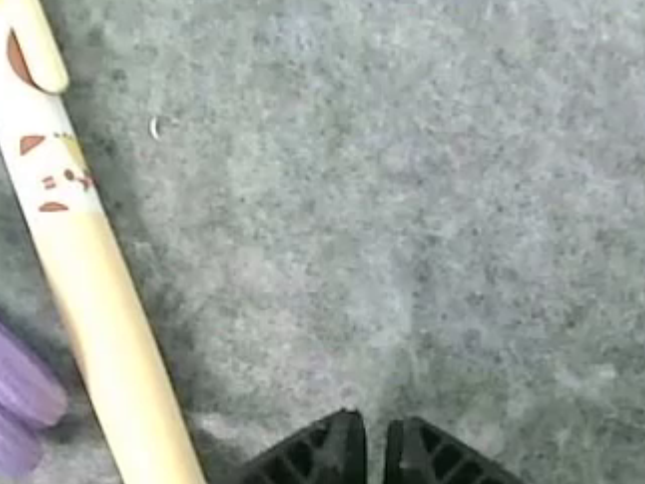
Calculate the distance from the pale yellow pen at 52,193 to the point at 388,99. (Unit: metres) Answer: Approximately 0.053 metres.
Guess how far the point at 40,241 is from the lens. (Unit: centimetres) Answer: Approximately 14.2 centimetres.
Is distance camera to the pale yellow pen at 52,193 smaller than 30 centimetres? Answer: Yep.
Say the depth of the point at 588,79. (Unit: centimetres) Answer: Approximately 14.2 centimetres.
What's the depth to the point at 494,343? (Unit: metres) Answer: Approximately 0.137 metres.
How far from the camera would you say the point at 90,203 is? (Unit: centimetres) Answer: Approximately 14.4 centimetres.
